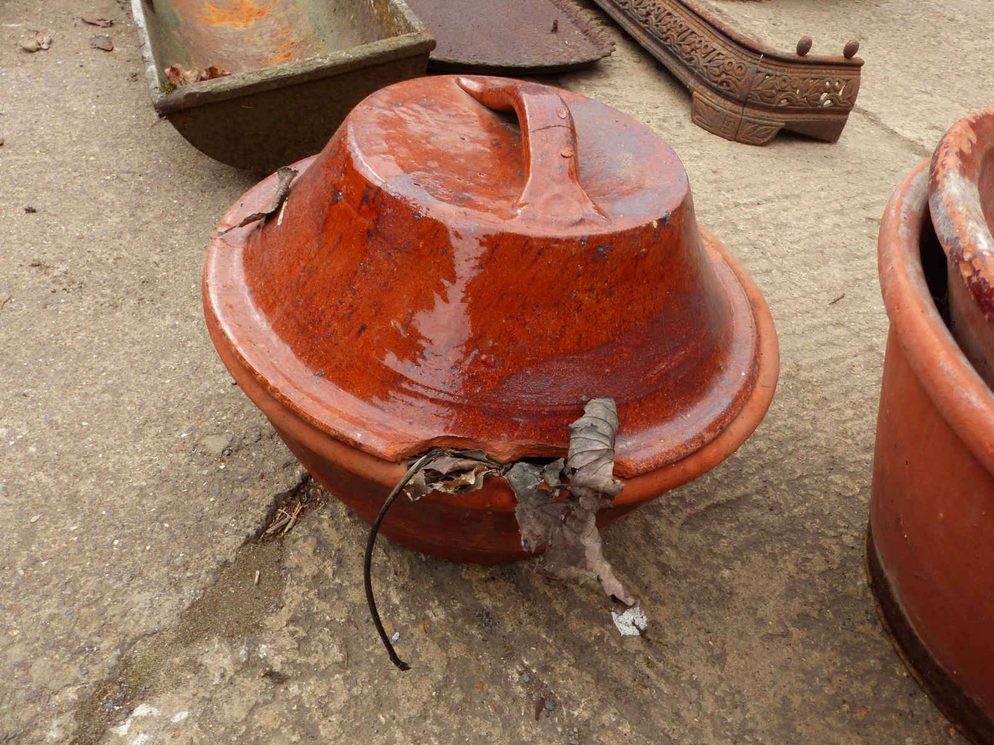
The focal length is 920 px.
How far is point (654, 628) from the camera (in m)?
0.86
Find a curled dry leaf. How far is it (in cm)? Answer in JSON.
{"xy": [578, 506], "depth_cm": 62.1}
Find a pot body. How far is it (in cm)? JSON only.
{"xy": [445, 511], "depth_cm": 68.4}
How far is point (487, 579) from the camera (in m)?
0.87
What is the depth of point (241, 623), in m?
0.82
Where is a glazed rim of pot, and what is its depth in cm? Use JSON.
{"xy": [430, 428], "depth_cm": 63.9}
